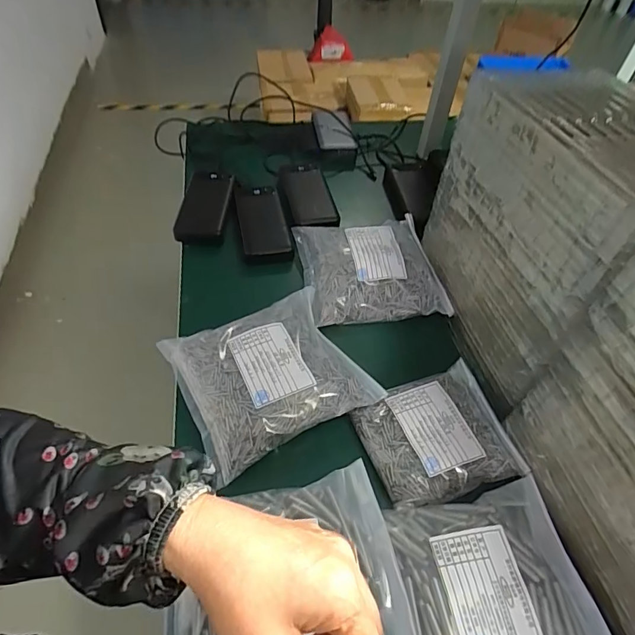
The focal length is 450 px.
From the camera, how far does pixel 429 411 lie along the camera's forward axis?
1.651ft

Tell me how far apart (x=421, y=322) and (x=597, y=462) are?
287mm

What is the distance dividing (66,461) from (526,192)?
0.435 metres

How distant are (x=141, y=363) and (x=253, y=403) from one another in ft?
4.839

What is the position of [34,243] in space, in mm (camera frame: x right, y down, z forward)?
(-1028, -270, 1636)

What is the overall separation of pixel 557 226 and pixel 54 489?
16.42 inches

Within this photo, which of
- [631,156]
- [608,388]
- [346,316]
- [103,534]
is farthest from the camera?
[346,316]

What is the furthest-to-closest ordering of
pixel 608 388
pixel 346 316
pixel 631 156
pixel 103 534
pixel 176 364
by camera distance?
pixel 346 316
pixel 176 364
pixel 631 156
pixel 608 388
pixel 103 534

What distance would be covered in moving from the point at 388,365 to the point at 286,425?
0.223 m

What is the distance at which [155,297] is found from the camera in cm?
169.7

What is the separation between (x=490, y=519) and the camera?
42.6 centimetres

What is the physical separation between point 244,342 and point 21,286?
1468 mm

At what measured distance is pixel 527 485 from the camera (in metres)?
0.469

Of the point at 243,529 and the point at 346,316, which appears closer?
the point at 243,529

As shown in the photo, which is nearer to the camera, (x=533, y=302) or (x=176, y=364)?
(x=533, y=302)

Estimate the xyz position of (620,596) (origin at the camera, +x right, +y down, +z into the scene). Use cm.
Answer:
(25.5, 23.5, 37.9)

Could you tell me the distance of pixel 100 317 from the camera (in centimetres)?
169.0

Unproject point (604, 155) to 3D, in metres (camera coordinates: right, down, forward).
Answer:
(0.250, -0.141, 0.393)

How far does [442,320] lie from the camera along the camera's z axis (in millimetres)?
620

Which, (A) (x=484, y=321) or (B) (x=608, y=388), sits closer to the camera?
(B) (x=608, y=388)

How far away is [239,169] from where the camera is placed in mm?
837

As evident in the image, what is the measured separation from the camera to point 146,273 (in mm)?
1640

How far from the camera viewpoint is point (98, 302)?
66.02 inches
